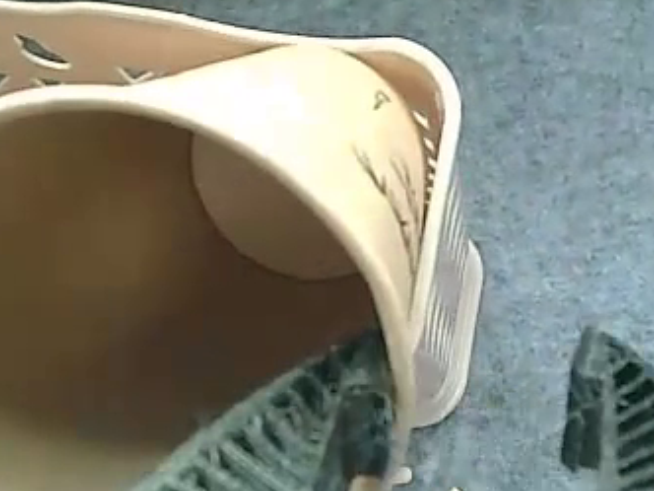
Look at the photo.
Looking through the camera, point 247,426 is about 4.2 inches away.
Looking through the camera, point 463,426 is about 12.5 inches away.
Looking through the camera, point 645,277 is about 12.4 inches away.
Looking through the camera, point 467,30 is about 13.9 inches away.
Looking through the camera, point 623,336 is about 12.3 inches away.
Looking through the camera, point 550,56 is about 13.5 inches away.
